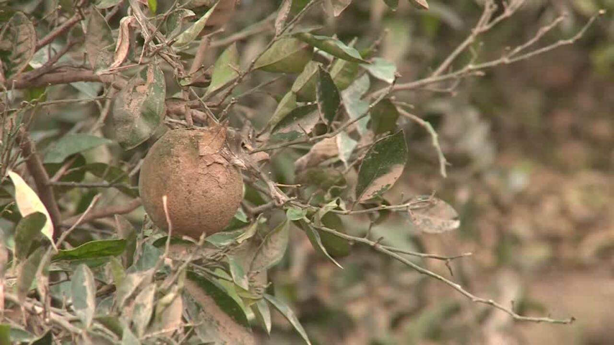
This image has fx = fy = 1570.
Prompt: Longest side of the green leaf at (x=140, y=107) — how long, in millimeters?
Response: ~57 mm.

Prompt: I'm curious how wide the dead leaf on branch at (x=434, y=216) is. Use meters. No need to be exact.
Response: ~0.03 m.

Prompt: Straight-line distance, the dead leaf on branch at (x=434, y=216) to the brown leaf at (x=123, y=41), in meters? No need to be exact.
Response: ~0.30 m.

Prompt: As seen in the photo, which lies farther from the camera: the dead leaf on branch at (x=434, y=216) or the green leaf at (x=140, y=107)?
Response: The dead leaf on branch.

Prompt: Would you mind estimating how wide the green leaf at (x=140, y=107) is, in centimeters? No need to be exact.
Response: ~3 cm.

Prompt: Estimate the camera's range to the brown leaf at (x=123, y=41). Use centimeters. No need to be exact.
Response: ~97 cm.

